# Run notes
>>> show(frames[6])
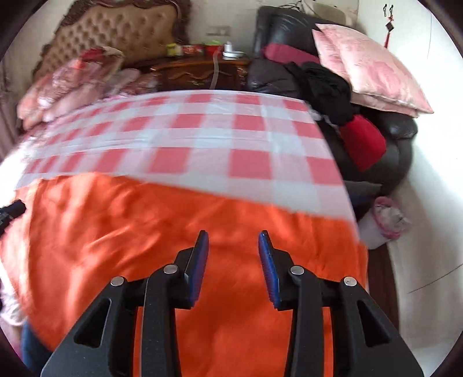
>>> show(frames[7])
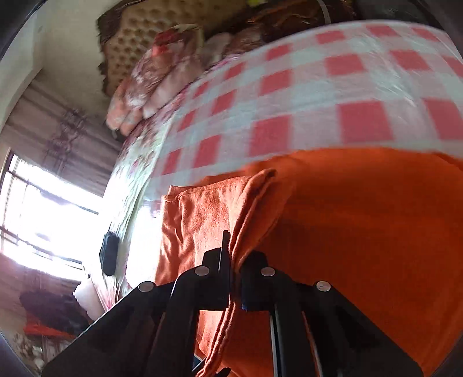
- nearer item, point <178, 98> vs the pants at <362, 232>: The pants at <362, 232>.
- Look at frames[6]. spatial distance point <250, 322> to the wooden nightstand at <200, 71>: 107.1 centimetres.
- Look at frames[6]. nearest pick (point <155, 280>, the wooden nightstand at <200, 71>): Point <155, 280>.
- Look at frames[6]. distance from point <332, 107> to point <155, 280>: 68.3 centimetres.
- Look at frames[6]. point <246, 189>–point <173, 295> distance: 16.1 centimetres.
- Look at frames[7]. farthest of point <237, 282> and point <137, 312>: Point <237, 282>.
